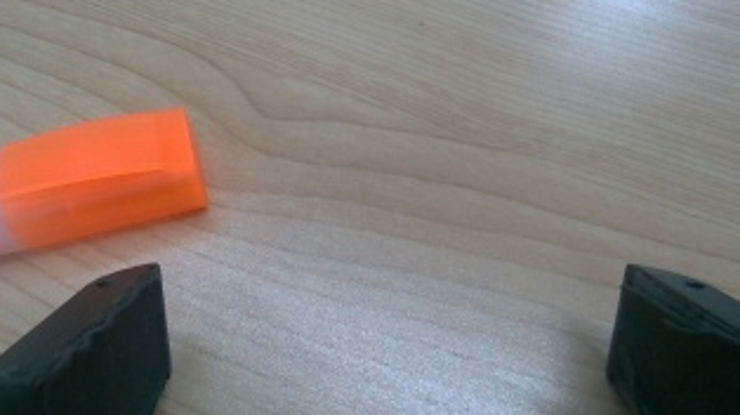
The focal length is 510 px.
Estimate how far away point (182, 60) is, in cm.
14.2
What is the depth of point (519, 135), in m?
0.129
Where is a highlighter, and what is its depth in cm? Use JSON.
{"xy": [102, 175], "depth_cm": 10.6}
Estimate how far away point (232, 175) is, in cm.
12.4
